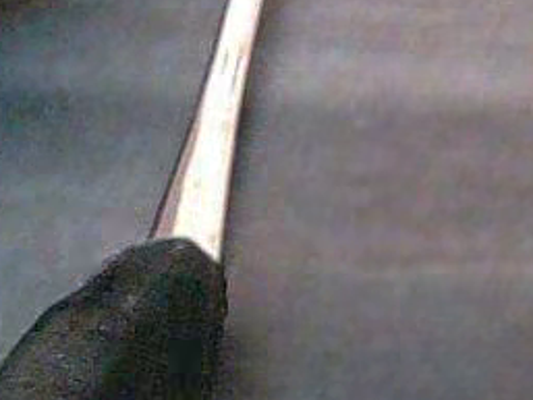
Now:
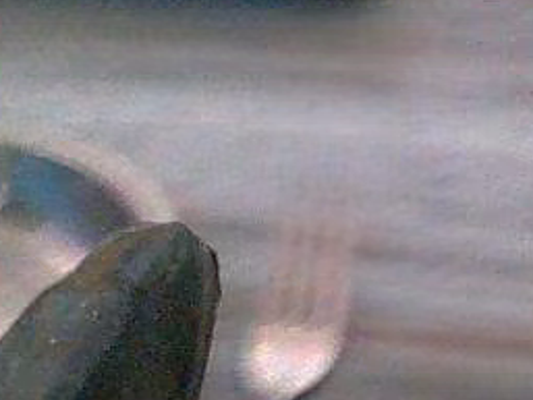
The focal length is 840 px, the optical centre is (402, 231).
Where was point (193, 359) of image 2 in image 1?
on the gripper
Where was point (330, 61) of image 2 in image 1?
out of view
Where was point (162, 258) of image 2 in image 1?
on the gripper
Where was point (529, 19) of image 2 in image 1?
out of view
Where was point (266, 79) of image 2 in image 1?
out of view
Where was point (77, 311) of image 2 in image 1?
on the gripper
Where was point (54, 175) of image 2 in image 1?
out of view
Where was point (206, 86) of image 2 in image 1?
out of view
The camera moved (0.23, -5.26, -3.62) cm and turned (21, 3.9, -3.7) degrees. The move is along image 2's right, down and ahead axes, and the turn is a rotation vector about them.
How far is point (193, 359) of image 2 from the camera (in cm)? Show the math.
Match in image 1: it moves with the camera, so can't triangulate
Estimated depth ≈ 9.1 cm
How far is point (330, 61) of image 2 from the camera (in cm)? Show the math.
Match in image 1: out of view, so can't triangulate
Estimated depth ≈ 34.9 cm
